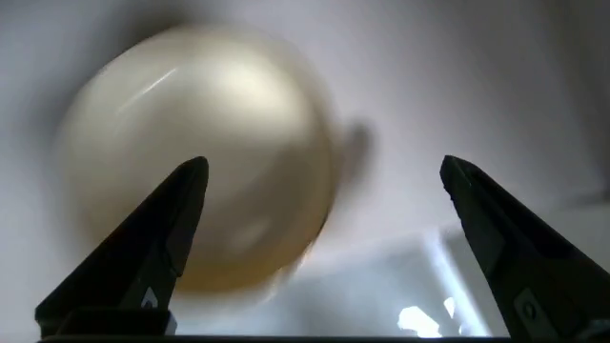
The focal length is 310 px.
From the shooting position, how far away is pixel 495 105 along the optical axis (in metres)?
0.181

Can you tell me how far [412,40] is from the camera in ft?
0.607

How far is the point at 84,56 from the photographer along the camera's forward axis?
0.199 metres

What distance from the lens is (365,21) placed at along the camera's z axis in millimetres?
186

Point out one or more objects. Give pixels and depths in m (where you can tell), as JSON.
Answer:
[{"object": "blurred cream bowl", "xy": [229, 133]}, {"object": "pale shelf", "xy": [430, 77], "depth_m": 0.184}]

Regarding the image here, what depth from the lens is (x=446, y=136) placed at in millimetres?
184

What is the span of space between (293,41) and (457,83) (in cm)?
10.1

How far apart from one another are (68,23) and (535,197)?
309 mm

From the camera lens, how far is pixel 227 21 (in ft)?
0.635

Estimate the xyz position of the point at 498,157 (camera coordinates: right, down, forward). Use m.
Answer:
(0.115, -0.008, 0.183)

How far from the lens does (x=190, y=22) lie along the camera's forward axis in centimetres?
19.3

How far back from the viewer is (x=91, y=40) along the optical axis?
19.8 centimetres

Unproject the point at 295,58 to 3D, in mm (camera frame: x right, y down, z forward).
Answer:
(-4, -69, 190)

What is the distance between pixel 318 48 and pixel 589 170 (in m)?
0.177
